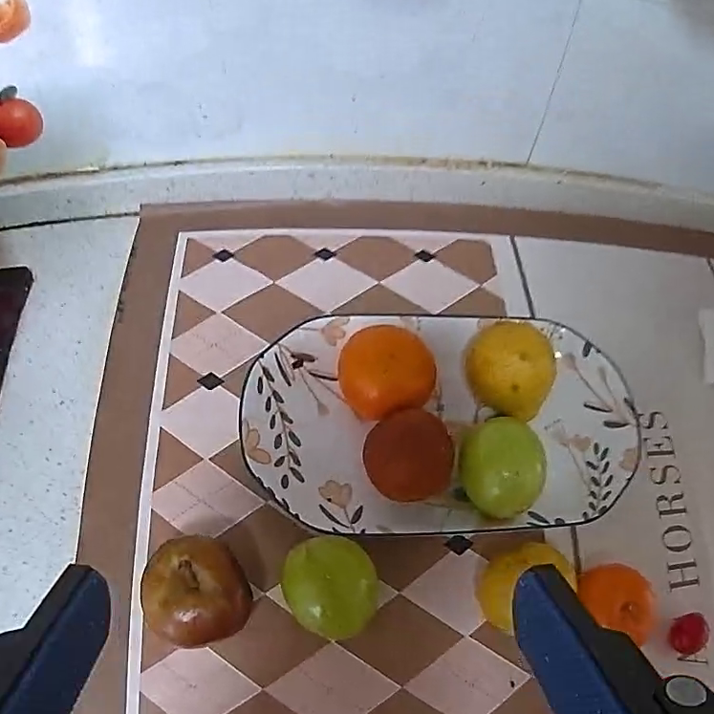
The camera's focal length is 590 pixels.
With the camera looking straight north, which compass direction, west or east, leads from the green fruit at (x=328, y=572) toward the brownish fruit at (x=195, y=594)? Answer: west
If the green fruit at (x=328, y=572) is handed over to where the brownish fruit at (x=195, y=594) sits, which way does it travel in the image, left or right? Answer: left
